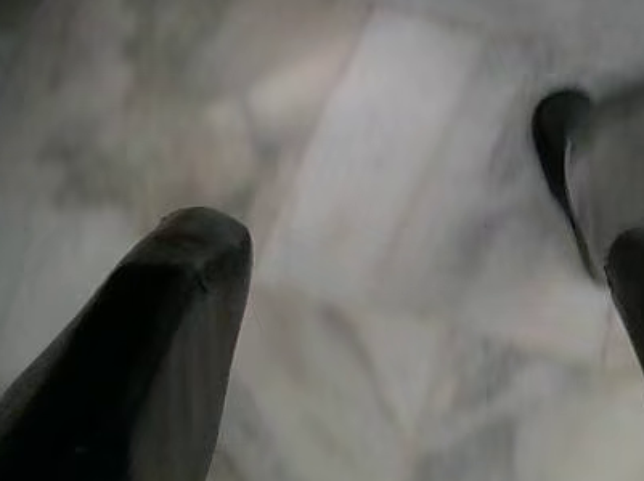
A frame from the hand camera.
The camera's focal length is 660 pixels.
Along the viewing direction, how far away is the spot at (138, 180)? Use meters. Use a full sentence.
=> The distance between the lens and the spot at (138, 180) is 0.710 meters.
How far back from the lens is the spot at (546, 464)? Use meters. Use a full sentence.
=> From the lens, the spot at (546, 464) is about 0.665 meters away.
From the camera, how far is the pale marble floor at pixel (354, 137)? Use meters. Use a full sentence.
=> The pale marble floor at pixel (354, 137) has a depth from the camera of 0.637 meters.
is the camera less than 0.9 meters away from the spot at (509, 284)
True or false?
=> true
